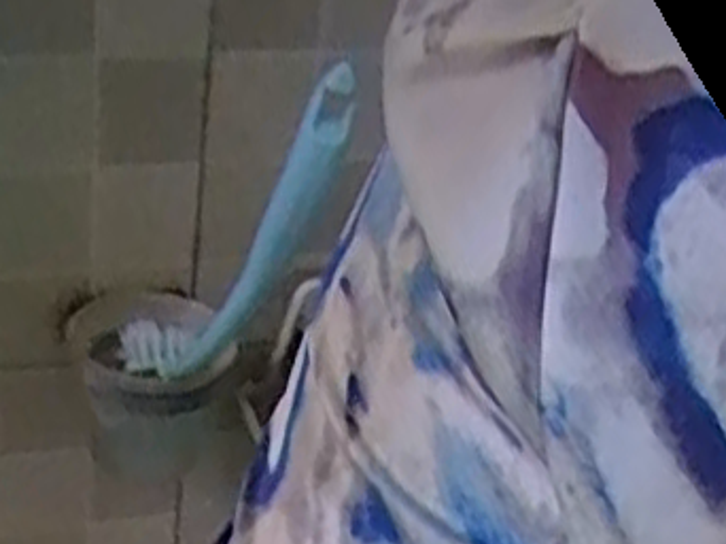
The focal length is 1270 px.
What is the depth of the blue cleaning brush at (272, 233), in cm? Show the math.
Edge pixels: (356, 83), (126, 371)
Physical span parallel to the image plane ≈ 20.2 cm
Span in the image = sqrt((356 - 126)^2 + (371 - 83)^2) = 369 px
Depth = focal length * physical span / span in the image = 1270 * 20.2 / 369 = 69.5 cm
